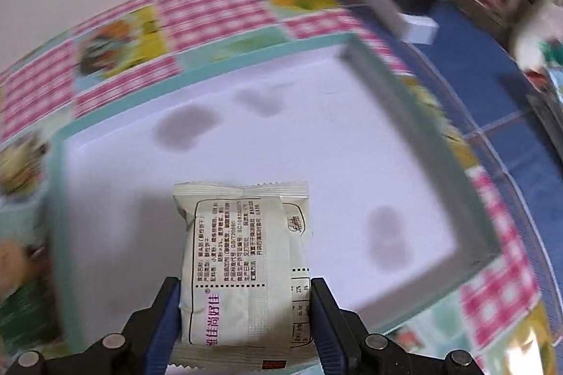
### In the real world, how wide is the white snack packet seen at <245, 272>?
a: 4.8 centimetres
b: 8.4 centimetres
a

